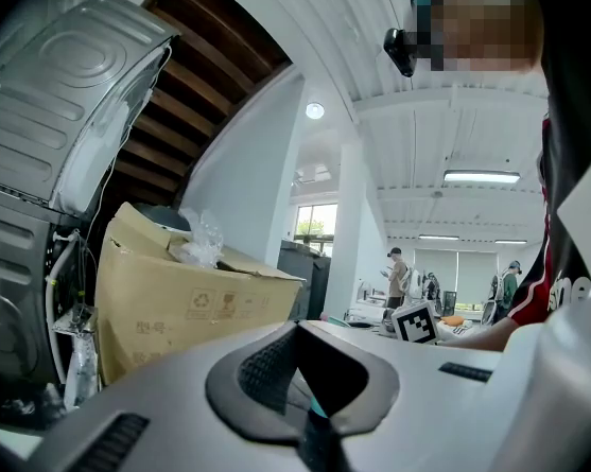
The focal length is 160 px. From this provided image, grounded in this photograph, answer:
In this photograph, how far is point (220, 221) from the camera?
3.624 ft

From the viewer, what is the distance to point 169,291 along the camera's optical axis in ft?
0.773

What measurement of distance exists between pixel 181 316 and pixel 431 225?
18.526ft

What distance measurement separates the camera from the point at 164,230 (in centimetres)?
62.2

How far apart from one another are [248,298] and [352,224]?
1.311m

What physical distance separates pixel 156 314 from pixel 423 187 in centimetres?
381.1

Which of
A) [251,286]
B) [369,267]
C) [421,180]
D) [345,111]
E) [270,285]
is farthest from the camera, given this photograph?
[369,267]

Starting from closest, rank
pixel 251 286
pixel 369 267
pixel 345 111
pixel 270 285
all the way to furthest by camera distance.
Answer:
pixel 251 286 < pixel 270 285 < pixel 345 111 < pixel 369 267

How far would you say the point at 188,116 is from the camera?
1.124m

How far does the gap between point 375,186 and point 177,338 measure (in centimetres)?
339.1

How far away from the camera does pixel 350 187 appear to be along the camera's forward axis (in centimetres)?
159.7

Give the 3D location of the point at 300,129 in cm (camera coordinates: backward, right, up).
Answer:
(-100.6, 4.0, 73.6)

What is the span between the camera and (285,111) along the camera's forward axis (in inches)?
41.38

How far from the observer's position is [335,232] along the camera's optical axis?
60.91 inches

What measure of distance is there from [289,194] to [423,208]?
159.16 inches

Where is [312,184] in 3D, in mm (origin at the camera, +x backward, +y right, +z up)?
(-3284, 356, 1092)

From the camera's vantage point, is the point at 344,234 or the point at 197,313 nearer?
the point at 197,313

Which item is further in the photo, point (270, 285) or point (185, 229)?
point (185, 229)

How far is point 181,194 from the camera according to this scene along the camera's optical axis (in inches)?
70.88

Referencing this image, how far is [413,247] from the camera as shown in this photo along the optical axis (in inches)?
195.28

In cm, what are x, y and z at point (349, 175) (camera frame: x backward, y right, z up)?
(-163.9, 58.1, 65.5)

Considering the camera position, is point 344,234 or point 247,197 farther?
point 344,234

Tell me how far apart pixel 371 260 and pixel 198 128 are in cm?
498.9
